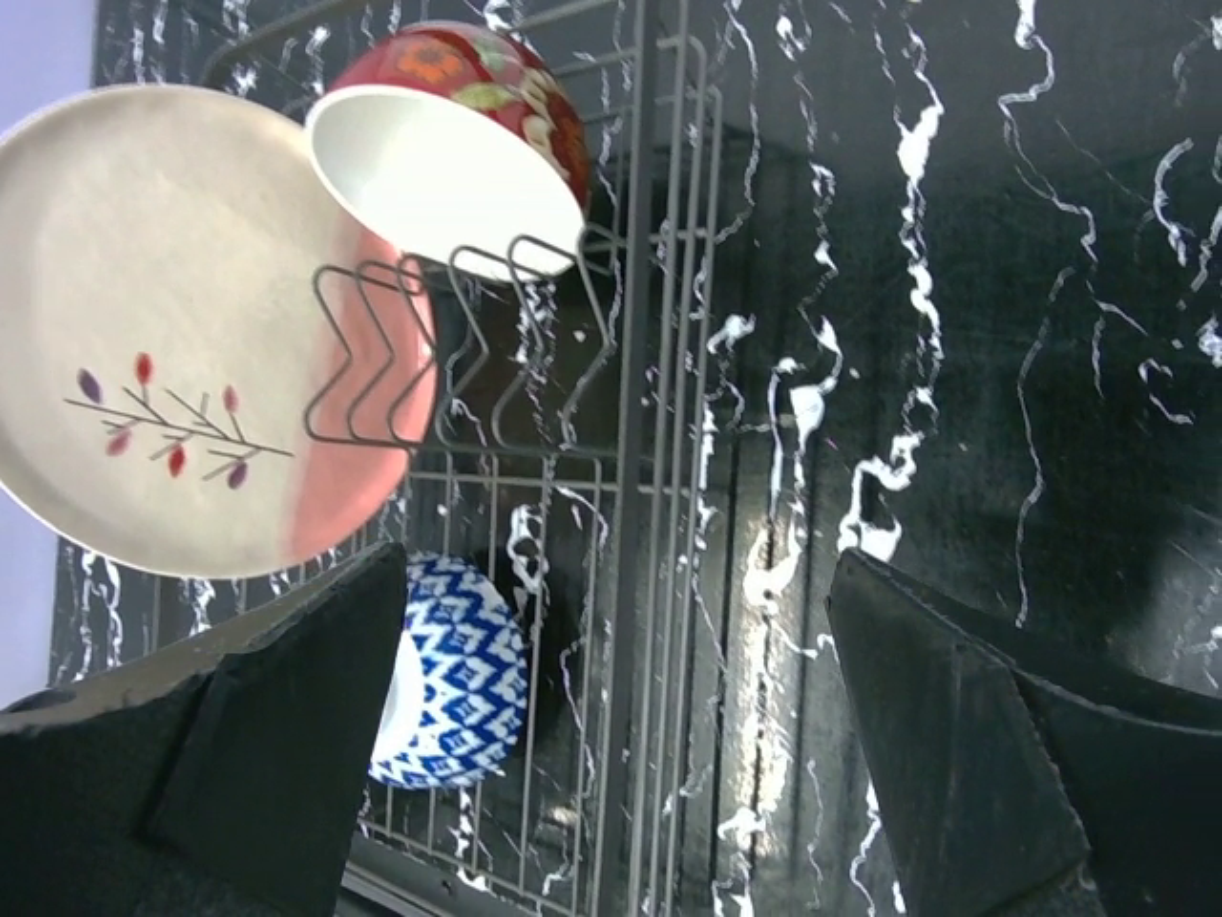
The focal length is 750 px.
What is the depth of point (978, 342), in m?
0.274
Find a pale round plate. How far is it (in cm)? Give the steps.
Pixel: (172, 220)
Edges: (217, 92), (217, 577)
Span in the image = 577 - 92 = 485 px
Actual span ≈ 20.7 cm
Distance from the camera = focal length × actual span / span in the image = 750 × 20.7 / 485 = 32.0 cm
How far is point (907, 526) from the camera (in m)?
0.285
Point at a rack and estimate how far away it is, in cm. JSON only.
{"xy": [558, 467], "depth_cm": 37.3}
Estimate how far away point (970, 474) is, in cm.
27.4
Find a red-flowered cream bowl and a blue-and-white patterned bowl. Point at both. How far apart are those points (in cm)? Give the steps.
Red-flowered cream bowl: at (447, 138), depth ≈ 27.5 cm
Blue-and-white patterned bowl: at (455, 702), depth ≈ 32.4 cm
Difference across the image ≈ 22.3 cm
Depth difference = 32.4 - 27.5 = 4.9 cm
Distance = √(difference across the image² + depth difference²) = √(22.3² + 4.9²) = 22.8 cm
